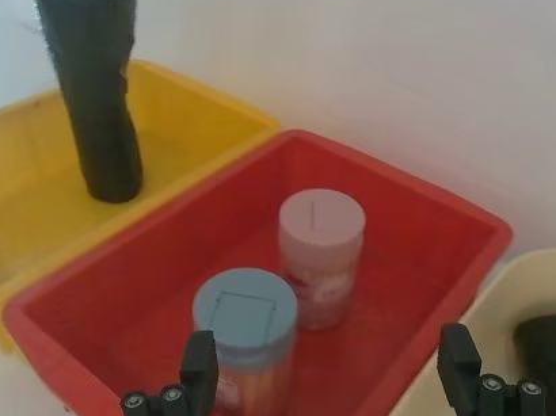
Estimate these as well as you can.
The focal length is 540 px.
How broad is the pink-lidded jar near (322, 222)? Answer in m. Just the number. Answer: 0.042
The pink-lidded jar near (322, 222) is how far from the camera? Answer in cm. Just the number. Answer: 29.9
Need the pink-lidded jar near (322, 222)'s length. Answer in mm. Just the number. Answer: 88
